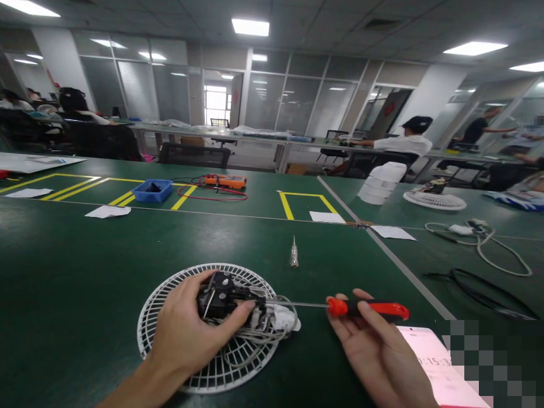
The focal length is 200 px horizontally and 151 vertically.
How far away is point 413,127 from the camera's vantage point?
255.2 cm

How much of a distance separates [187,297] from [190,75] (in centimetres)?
649.4

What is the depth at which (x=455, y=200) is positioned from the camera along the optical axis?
3.152 ft

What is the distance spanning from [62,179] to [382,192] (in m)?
1.393

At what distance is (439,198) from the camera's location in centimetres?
96.6

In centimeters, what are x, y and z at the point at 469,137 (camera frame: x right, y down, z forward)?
(445.5, -200.7, 520.0)

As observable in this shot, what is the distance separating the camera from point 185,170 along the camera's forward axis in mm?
1187

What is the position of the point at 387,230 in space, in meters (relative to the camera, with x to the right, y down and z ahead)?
(0.365, 0.115, 0.692)

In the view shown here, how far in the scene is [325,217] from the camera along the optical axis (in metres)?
0.698

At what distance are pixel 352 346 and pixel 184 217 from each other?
521 mm

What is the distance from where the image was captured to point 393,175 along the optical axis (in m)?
0.826

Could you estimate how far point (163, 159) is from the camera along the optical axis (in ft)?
3.774

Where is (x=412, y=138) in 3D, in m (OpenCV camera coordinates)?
(1.601, -0.998, 2.543)

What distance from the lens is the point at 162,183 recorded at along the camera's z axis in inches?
27.94

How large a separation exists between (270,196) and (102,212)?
57.7cm

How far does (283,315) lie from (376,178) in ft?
2.568

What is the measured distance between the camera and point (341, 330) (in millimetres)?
287

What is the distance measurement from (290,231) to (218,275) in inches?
13.51
